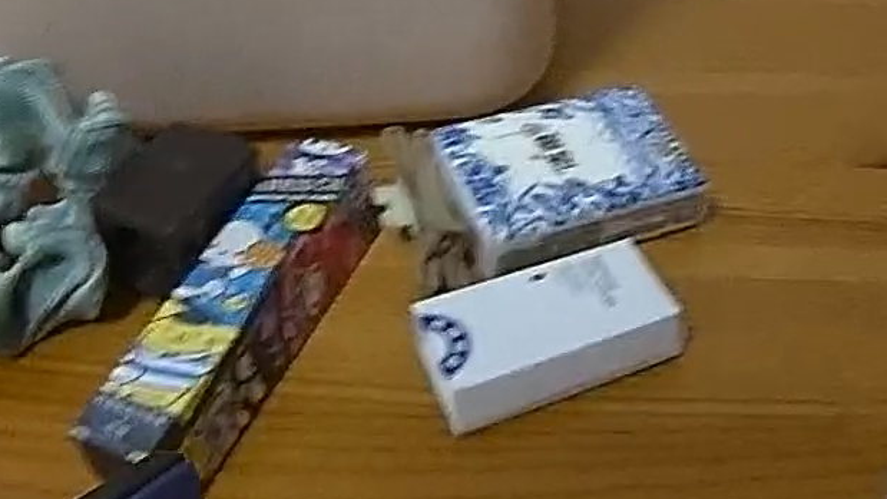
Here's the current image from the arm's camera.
The physical length of the white box at (507, 346) comes to roughly 6.1cm.
To fit around the white box at (507, 346), the fingers should spread 3.4cm.
The longest side of the blue-and-white patterned box at (563, 177) is approximately 6.5cm.
In camera coordinates, the blue-and-white patterned box at (563, 177) has a depth of 28.2cm.
